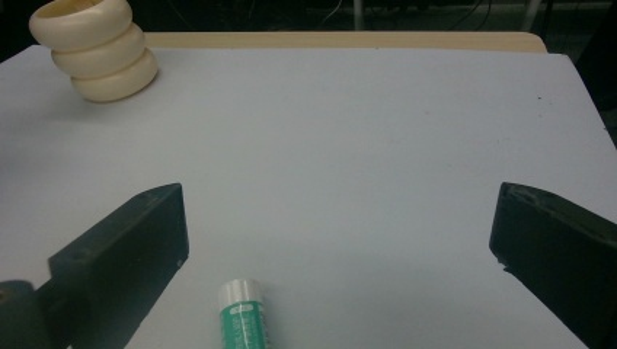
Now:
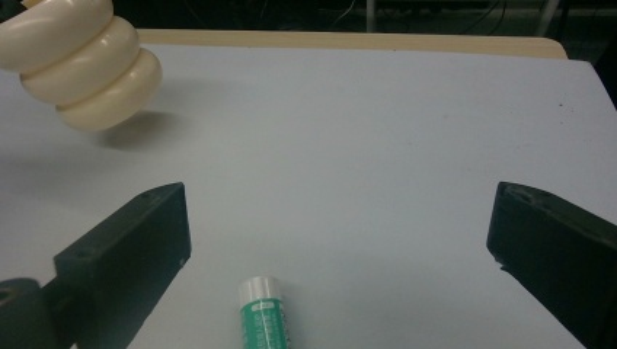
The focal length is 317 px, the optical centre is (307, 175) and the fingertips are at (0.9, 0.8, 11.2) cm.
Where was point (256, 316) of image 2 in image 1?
[234, 318]
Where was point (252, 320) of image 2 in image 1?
[231, 323]
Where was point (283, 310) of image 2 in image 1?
[262, 312]
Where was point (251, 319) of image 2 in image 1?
[229, 322]
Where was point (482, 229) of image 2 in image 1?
[477, 228]
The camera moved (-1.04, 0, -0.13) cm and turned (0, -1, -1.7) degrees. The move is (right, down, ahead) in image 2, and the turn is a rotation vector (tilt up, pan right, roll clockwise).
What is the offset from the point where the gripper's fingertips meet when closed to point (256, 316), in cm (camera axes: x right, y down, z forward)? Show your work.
Match in image 1: (234, 318)
Lens distortion: small
Without the rotation = (234, 318) rotated by (0, 1, 1.7) degrees = (236, 315)
Disparity in x = 236 - 256 = -20 px
Pixels from centre = 236 - 307 = -71 px
Depth = (focal length * move right - pixels from centre * move ahead) / disparity = (317 * (-1.04) - (-71) * (-0.13)) / (-20) = (-329.68 - 9.23) / (-20) = -338.91 / (-20) = 16.9 cm
Right of the camera = (x - centre x) * depth / focal length = (256 - 307) * 16.9 / 317 = -2.7 cm
Down from the camera = (y - centre y) * depth / focal length = (316 - 175) * 16.9 / 317 = 7.5 cm
From the fingertips = (right, down, depth) - fingertips = (-2.7, 7.5, 16.9) - (0.9, 0.8, 11.2) = (-3.6, 6.7, 5.7) cm
Between the fingers? no
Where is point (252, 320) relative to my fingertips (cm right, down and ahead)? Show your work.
Match in image 1: (231, 323)
Lens distortion: small
Without the rotation = (231, 323) rotated by (0, 1, 1.7) degrees = (232, 320)
Disparity in x = 232 - 252 = -20 px
Pixels from centre = 232 - 307 = -75 px
Depth = (focal length * move right - pixels from centre * move ahead) / disparity = (317 * (-1.04) - (-75) * (-0.13)) / (-20) = (-329.68 - 9.75) / (-20) = -339.43 / (-20) = 17.0 cm
Right of the camera = (x - centre x) * depth / focal length = (252 - 307) * 17.0 / 317 = -2.9 cm
Down from the camera = (y - centre y) * depth / focal length = (320 - 175) * 17.0 / 317 = 7.8 cm
From the fingertips = (right, down, depth) - fingertips = (-2.9, 7.8, 17.0) - (0.9, 0.8, 11.2) = (-3.8, 7.0, 5.8) cm
Between the fingers? no
